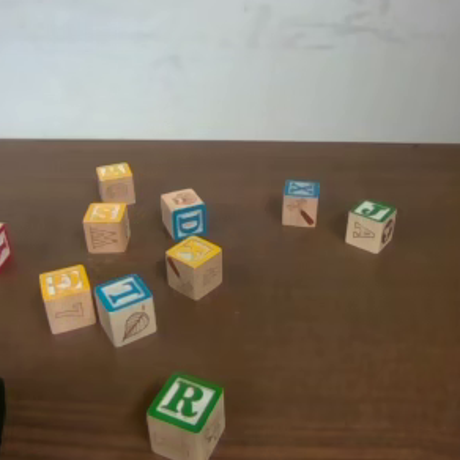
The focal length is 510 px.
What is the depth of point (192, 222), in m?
0.431
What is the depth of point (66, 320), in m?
0.341
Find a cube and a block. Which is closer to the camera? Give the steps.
Cube: pixel (192, 259), depth ≈ 36.4 cm
Block: pixel (186, 416), depth ≈ 25.1 cm
Comparison: 25.1 < 36.4
Closer to the camera: block
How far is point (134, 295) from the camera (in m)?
0.330
